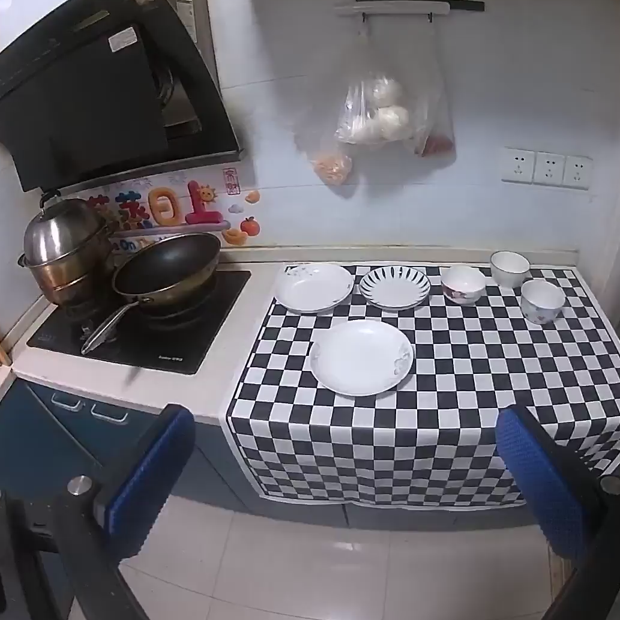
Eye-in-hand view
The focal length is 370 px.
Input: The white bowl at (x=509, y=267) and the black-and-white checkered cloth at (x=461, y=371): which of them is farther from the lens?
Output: The white bowl
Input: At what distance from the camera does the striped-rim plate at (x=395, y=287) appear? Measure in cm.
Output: 95.1 centimetres
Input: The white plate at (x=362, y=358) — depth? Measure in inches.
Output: 29.9 inches
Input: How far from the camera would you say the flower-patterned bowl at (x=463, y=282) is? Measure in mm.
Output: 912 millimetres
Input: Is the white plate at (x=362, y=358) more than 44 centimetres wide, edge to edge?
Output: No
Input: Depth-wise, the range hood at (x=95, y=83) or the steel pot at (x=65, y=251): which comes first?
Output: The range hood
